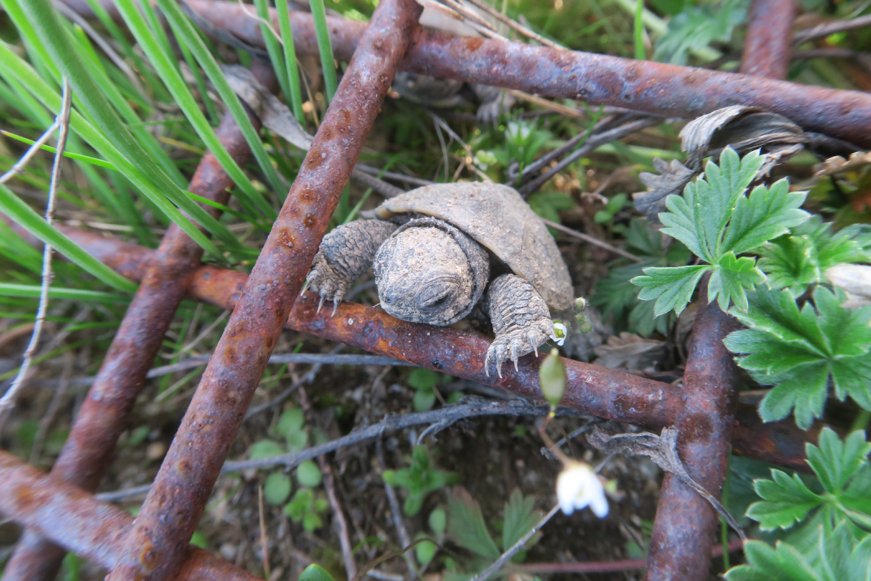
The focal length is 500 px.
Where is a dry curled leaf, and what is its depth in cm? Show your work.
Location: (713, 143)
Opposite edges: (633, 195), (835, 140)
Span in the image = √((835 - 633)² + (195 - 140)²) = 209 px
Physical span ≈ 2.7 cm
Distance from the camera = focal length · physical span / span in the image = 500 · 2.7 / 209 = 6.5 cm
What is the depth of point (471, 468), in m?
0.088
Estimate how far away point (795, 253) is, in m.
0.060
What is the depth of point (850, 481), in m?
0.057
